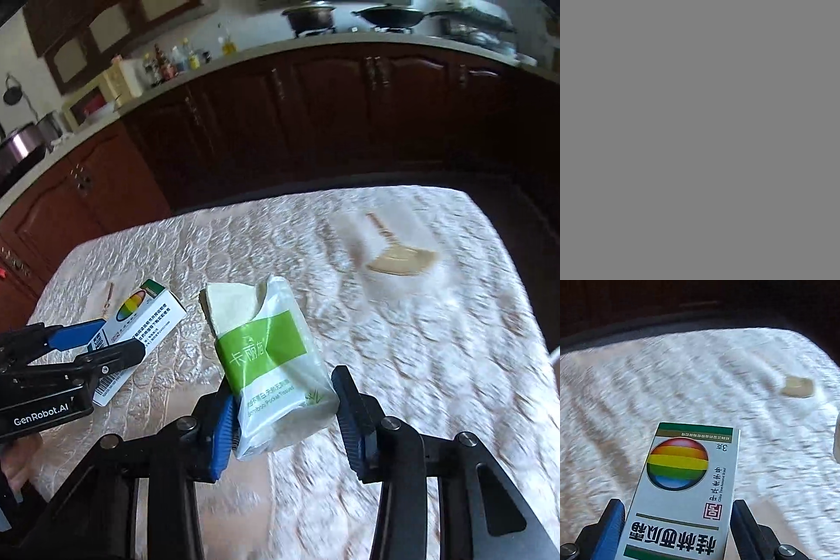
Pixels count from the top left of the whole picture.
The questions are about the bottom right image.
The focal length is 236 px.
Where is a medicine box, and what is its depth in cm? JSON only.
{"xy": [680, 516], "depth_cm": 10.7}
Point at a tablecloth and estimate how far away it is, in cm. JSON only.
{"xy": [566, 413], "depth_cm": 23.7}
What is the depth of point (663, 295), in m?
1.072
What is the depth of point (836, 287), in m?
0.841
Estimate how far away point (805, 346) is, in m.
0.337
